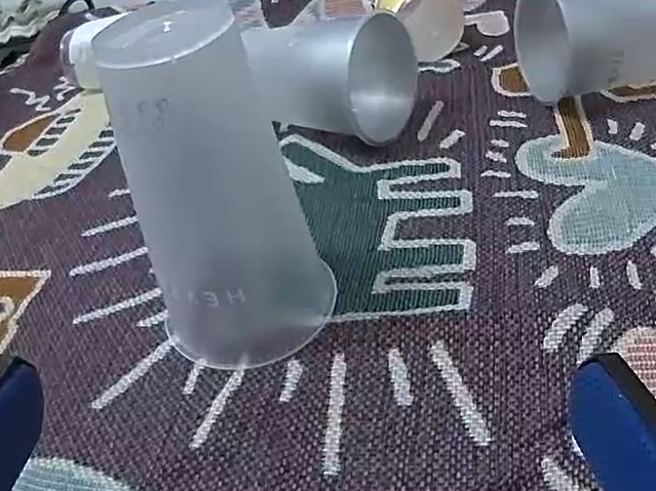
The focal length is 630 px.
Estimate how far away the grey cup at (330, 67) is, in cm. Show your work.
True span: about 7.4 cm
Edges: (329, 132), (332, 17)
Span in pixels = sqrt((332 - 329)^2 + (132 - 17)^2) = 115 px
Depth = focal length * true span / span in pixels = 630 * 7.4 / 115 = 40.5 cm
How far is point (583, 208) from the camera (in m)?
0.328
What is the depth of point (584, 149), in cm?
37.2
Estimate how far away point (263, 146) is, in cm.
25.9
